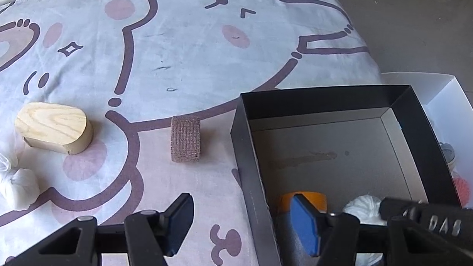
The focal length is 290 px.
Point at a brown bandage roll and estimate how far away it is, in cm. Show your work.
Position in the image: (186, 139)
Edge pixels: (185, 115), (185, 162)
Span in pixels = 162 - 115 = 47 px
True span: about 4.0 cm
Depth = focal length * true span / span in pixels = 290 * 4.0 / 47 = 24.7 cm
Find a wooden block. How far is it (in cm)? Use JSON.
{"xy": [54, 127], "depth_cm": 23.7}
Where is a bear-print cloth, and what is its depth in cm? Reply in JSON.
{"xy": [150, 37], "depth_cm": 33.5}
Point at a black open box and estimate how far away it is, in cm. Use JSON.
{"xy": [413, 114], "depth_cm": 26.8}
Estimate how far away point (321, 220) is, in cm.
9.9
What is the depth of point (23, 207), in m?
0.196
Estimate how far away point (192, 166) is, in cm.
26.2
